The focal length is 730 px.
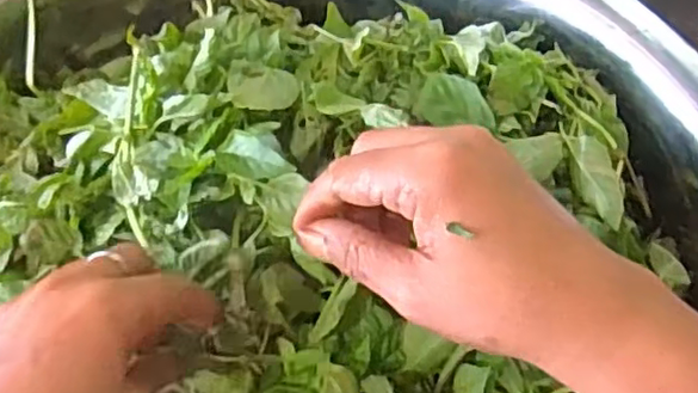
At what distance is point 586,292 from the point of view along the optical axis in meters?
0.252

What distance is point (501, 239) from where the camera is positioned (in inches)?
9.94

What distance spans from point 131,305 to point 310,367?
0.273 ft

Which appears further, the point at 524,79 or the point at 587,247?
the point at 524,79

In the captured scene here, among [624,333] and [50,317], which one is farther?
[50,317]

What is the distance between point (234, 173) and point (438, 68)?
12.9cm

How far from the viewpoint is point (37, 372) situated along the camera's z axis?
28.5cm

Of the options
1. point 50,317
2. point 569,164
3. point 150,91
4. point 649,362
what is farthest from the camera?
point 150,91

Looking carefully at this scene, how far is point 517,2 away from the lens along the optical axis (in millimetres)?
453

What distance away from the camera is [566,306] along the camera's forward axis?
0.251 metres

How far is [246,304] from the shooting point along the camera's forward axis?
36.3cm

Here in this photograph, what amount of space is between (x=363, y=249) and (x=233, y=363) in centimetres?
10.6

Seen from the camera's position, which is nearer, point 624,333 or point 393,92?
point 624,333

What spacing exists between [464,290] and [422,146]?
5.2 centimetres

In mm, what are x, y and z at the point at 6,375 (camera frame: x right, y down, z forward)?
(-111, 58, 285)

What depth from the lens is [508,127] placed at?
390 mm

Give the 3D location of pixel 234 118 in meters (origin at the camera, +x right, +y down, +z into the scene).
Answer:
(-0.058, -0.042, 0.403)

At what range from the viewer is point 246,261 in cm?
37.0

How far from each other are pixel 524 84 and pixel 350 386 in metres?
0.181

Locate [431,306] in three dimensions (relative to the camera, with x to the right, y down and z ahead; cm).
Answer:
(3.0, 3.8, 26.2)

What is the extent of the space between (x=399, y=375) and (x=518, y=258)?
0.130 metres

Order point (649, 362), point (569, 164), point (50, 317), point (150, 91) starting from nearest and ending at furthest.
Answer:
point (649, 362) < point (50, 317) < point (569, 164) < point (150, 91)

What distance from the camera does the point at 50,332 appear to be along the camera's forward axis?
291 mm
